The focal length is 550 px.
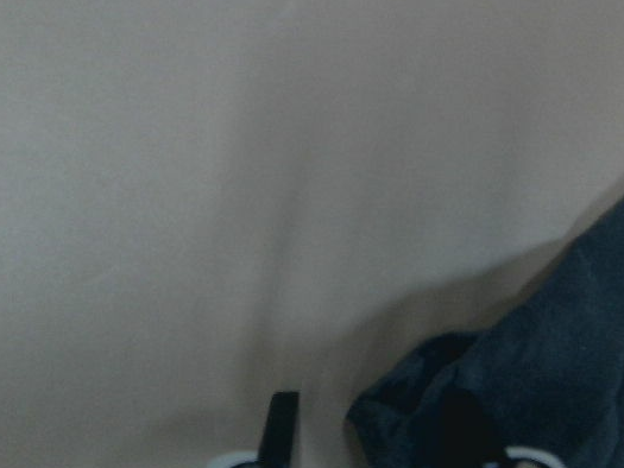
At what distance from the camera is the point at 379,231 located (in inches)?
6.70

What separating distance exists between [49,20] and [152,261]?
67 mm

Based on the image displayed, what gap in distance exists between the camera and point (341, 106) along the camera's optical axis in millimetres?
163

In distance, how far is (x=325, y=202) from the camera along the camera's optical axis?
16.5 centimetres

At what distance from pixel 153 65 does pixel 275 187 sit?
1.82 inches

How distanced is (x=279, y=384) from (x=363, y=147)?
7.5 cm

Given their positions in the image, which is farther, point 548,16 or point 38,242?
point 548,16

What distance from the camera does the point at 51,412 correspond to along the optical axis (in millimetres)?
151

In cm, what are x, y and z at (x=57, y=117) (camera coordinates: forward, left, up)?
(14.5, 6.6, 3.0)

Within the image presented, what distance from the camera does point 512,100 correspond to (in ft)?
0.584

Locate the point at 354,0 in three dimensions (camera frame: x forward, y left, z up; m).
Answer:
(0.160, -0.013, 0.068)

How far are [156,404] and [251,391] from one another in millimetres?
27

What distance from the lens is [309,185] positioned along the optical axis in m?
0.163

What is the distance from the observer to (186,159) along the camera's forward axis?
0.503 ft

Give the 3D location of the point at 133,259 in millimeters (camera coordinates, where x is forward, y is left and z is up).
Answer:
(153, 49, -7)

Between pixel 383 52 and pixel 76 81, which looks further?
pixel 383 52

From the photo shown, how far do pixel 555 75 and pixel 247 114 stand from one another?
0.105 meters

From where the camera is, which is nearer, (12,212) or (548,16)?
(12,212)

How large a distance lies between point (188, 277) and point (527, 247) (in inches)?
4.37

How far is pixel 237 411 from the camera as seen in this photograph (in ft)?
0.539

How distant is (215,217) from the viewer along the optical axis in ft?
0.515
